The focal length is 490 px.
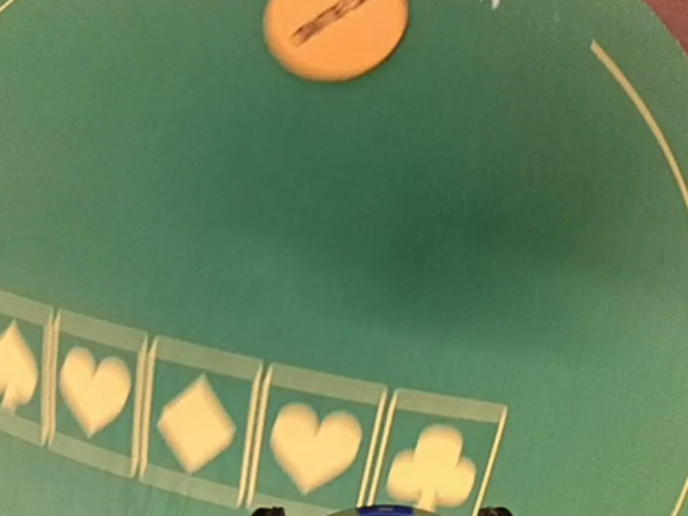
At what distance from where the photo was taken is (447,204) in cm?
16.3

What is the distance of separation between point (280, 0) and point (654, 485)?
24.8 cm

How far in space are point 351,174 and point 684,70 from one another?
14.6cm

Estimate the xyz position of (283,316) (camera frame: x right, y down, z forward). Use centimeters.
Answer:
(-2.1, 2.0, 16.7)

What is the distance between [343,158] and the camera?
0.539 ft

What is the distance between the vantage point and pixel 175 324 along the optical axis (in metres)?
0.169

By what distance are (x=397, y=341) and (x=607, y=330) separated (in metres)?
0.080

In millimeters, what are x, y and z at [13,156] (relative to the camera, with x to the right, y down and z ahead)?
(-139, -43, 170)

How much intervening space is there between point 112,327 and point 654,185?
0.703 feet

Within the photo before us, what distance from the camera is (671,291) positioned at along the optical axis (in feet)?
0.526

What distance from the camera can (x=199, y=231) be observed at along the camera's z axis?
0.167m

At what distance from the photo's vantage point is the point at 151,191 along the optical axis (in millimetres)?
168

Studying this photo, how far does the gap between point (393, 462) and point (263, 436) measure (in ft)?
0.160

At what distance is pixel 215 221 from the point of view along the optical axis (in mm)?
167

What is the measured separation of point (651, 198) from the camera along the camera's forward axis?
0.160 m

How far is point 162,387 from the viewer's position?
17.0 centimetres

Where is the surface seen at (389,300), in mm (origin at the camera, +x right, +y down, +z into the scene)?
(15, 14, 165)
